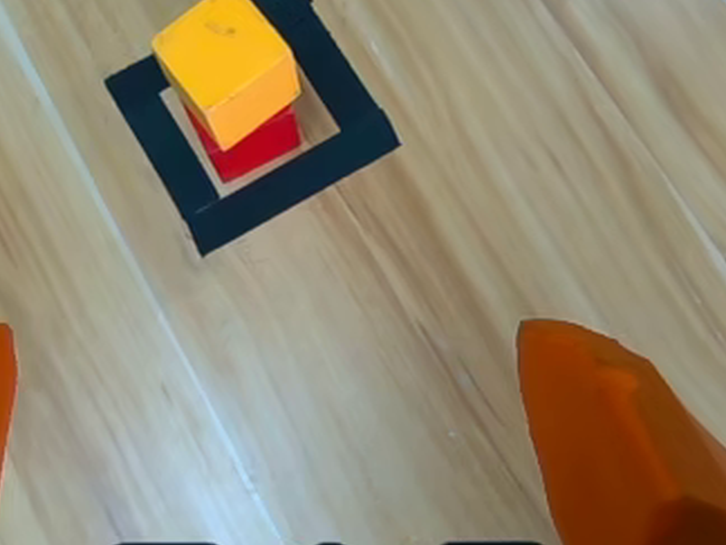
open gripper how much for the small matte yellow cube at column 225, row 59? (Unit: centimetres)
4.1
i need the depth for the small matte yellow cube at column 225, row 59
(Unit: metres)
0.326
